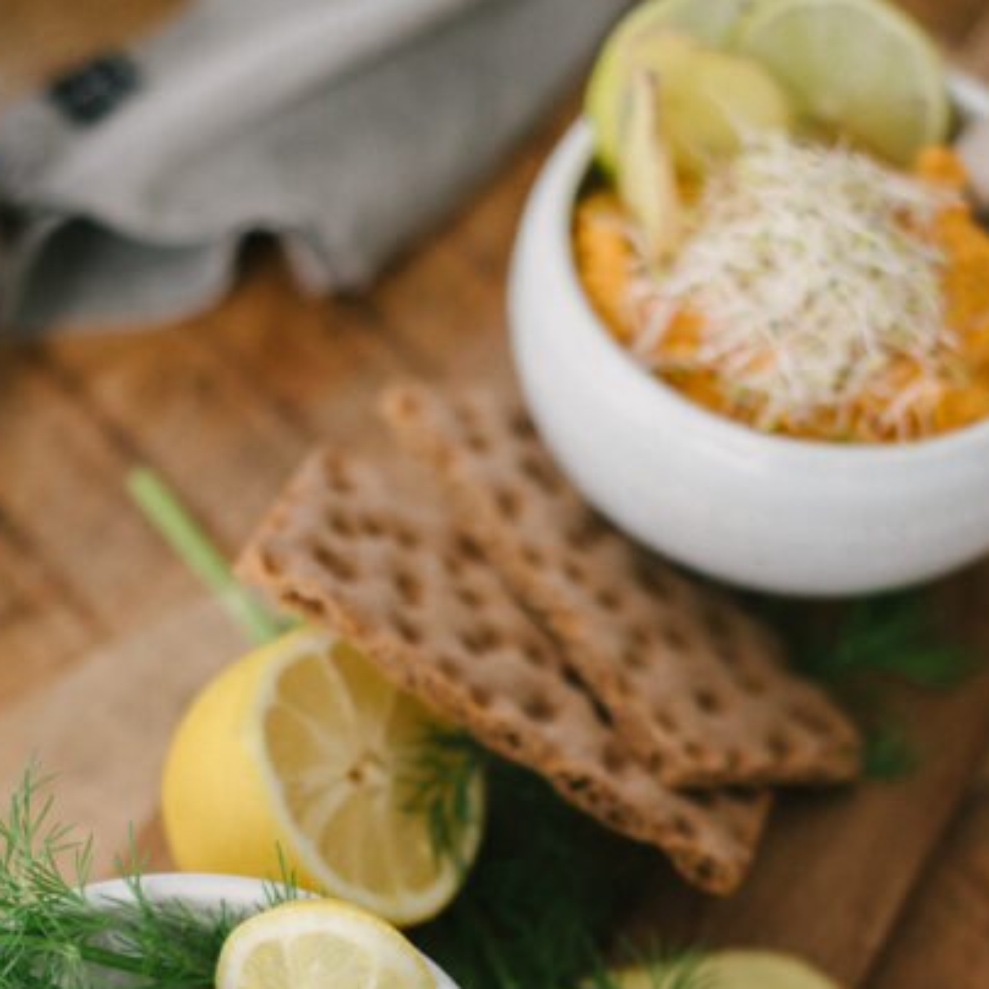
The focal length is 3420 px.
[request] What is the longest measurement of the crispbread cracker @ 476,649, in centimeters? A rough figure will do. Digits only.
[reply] 11
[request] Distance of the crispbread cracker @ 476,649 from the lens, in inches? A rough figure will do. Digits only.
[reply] 26
